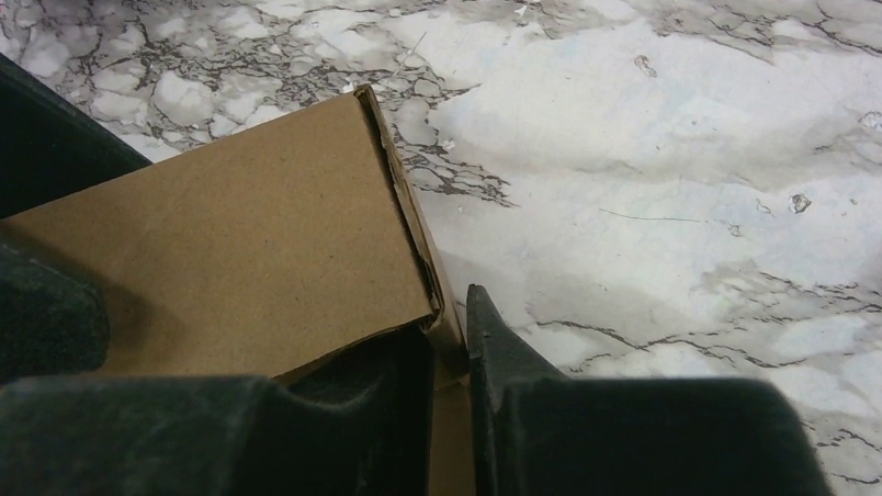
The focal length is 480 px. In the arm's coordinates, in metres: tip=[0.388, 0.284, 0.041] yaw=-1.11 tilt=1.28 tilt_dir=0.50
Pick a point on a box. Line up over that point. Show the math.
Box: at (240, 254)
Spot straight below the gripper: (451, 295)
Error right in the picture ≈ -0.024 m
Error up in the picture ≈ -0.012 m (measured in the arm's xy plane; from this camera angle, the point appears above the landing spot)
Picture right, in the arm's axes = (cos(yaw), sin(yaw)) = (cos(-1.11), sin(-1.11)) = (0.445, -0.896)
Picture up, in the arm's axes = (-sin(yaw), cos(yaw)) = (0.896, 0.445)
Move = error right · picture right + error up · picture up = -0.024 · (0.445, -0.896) + (-0.012) · (0.896, 0.445) = (-0.021, 0.016) m
New position = tip + move = (0.388, 0.284) + (-0.021, 0.016) = (0.367, 0.300) m
Length of the move = √((-0.021)² + 0.016²) = 0.026 m
Lined up before the move (within 0.02 m)? 0.026 ≥ 0.02, so no
